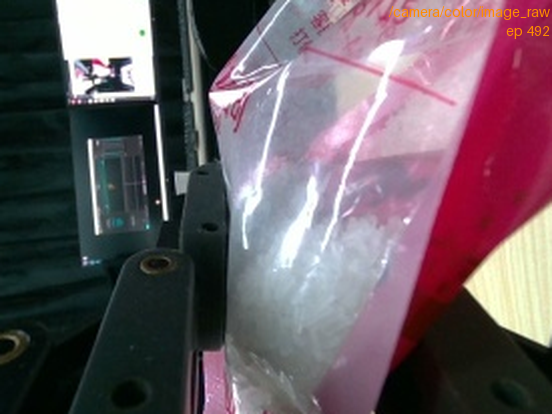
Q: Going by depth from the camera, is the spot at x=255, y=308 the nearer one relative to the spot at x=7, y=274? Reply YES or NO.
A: YES
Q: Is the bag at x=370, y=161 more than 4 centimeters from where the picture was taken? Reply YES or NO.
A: YES
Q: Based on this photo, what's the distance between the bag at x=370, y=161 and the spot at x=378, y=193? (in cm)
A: 0.5
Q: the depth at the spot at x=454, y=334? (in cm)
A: 6.7
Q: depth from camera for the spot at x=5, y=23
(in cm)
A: 167.1
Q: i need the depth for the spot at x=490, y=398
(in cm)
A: 5.5
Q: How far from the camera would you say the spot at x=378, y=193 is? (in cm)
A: 6.6
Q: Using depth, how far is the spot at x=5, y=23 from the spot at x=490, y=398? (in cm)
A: 212.6
